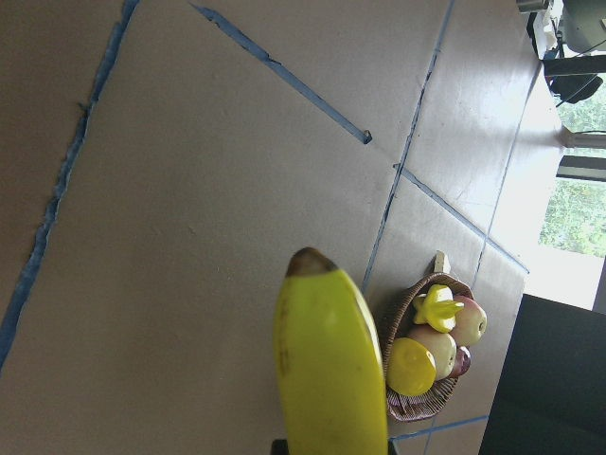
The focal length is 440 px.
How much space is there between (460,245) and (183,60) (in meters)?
0.62

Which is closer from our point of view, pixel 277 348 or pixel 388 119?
pixel 277 348

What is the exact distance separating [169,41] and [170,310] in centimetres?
21.0

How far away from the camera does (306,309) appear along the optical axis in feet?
0.41

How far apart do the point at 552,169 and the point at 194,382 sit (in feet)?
3.74

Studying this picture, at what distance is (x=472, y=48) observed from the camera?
69.4 cm

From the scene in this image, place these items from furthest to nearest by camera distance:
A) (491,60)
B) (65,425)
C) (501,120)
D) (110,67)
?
(501,120) → (491,60) → (65,425) → (110,67)

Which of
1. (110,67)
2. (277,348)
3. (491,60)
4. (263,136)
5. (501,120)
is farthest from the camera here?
(501,120)

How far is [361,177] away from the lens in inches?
20.97

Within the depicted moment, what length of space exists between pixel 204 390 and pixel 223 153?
0.714 ft

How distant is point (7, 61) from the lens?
0.822 feet

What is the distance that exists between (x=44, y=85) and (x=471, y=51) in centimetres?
62.6

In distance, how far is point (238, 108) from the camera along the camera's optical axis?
1.239ft

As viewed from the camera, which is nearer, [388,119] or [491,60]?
[388,119]

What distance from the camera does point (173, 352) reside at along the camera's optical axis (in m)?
0.38

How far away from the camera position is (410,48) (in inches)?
22.06

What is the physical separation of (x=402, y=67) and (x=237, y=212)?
1.008 feet

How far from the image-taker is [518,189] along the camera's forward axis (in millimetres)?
993

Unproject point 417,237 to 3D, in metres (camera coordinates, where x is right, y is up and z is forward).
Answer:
(0.173, -0.011, 0.669)

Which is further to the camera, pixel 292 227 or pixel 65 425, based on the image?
pixel 292 227

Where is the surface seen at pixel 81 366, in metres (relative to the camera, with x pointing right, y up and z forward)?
(-0.160, -0.098, 0.317)

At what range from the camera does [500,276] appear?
1.02 metres

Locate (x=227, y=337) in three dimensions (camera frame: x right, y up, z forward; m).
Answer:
(-0.072, -0.103, 0.419)
